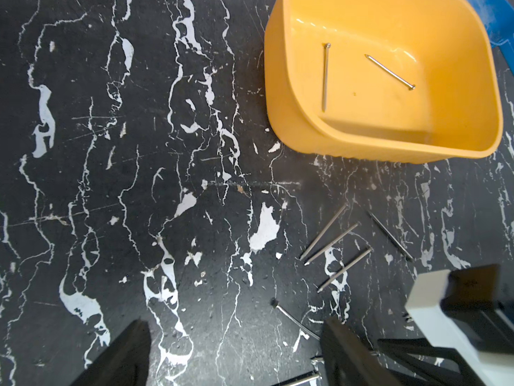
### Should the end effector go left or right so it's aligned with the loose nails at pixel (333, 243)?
Right.

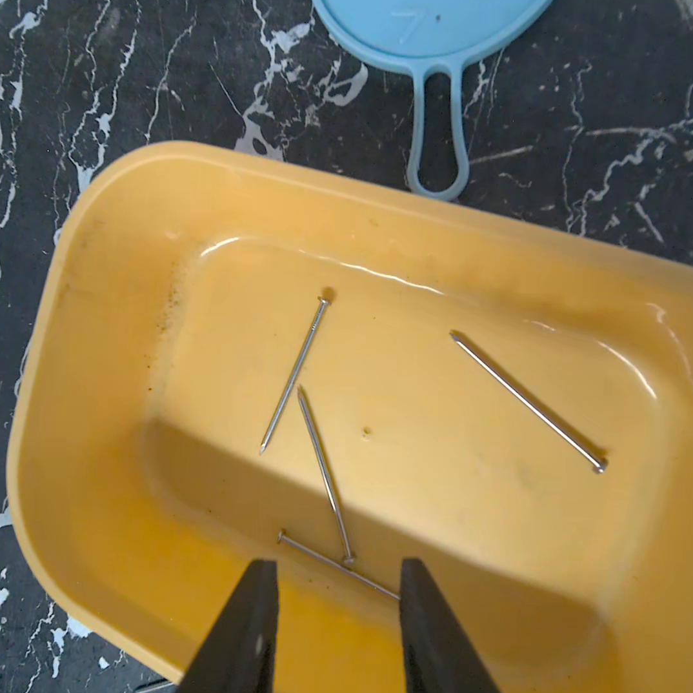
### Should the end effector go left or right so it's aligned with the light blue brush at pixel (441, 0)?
Right.

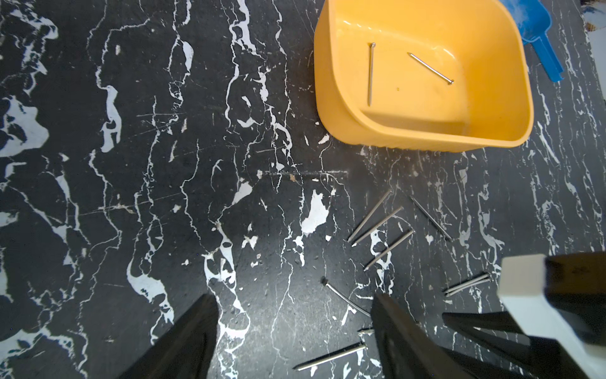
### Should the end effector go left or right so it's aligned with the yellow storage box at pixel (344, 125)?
Right.

